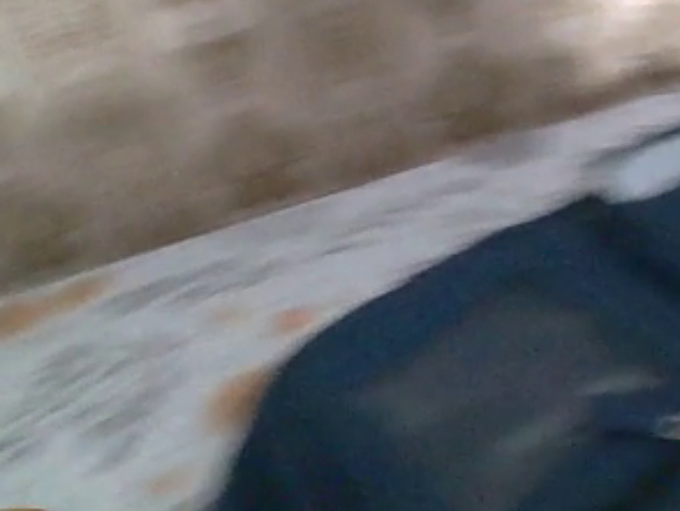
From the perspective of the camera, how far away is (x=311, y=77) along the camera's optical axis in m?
0.550

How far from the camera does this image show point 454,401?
0.969 ft

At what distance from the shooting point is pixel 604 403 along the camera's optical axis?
0.271m

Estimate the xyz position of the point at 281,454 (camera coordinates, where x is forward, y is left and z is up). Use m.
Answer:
(0.309, 0.019, -0.066)

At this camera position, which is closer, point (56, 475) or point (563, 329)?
point (563, 329)

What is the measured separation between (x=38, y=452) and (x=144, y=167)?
0.188 meters

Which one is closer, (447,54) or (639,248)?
(639,248)

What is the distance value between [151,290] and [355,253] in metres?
0.118

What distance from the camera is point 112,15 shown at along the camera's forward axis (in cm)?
51.4

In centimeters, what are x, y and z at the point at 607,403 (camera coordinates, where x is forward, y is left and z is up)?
(27.1, -8.2, -4.6)

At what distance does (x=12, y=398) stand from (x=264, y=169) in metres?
0.195

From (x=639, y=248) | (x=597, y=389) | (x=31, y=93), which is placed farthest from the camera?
(x=31, y=93)

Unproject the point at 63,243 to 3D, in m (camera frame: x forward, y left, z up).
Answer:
(0.584, 0.168, 0.008)

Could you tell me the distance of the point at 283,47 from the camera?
0.538m

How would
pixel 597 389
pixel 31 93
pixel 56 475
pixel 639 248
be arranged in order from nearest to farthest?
1. pixel 597 389
2. pixel 639 248
3. pixel 56 475
4. pixel 31 93

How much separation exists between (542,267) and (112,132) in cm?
31.1

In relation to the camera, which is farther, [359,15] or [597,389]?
[359,15]

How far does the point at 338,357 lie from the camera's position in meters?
0.327

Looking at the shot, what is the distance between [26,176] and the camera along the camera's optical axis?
55.7 centimetres

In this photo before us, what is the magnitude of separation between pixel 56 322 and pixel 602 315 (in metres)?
0.336

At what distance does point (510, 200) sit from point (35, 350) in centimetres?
27.1

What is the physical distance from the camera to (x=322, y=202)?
56.0 centimetres

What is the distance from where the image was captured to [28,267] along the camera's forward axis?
58.9 centimetres
